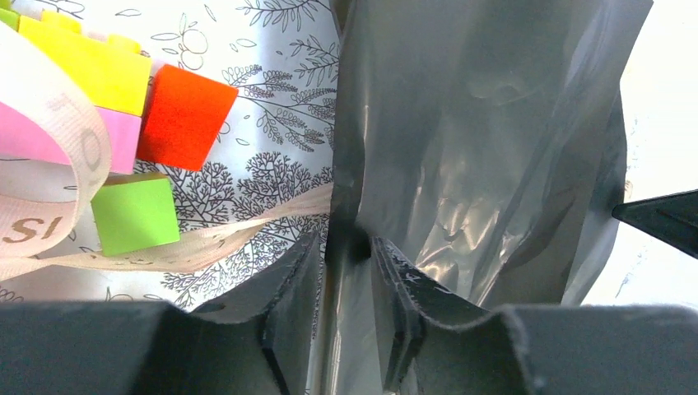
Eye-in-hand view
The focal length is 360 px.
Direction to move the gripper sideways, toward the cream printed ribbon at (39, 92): left.
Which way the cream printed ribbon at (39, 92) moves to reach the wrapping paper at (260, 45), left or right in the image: right.
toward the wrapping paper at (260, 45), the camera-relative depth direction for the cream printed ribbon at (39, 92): farther
